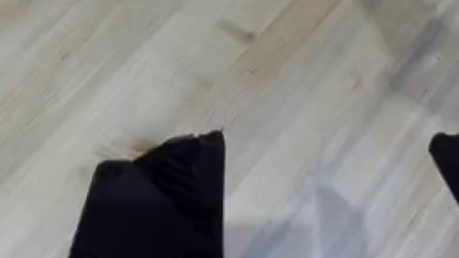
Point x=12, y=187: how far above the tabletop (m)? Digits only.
0.000
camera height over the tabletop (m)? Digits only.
0.473
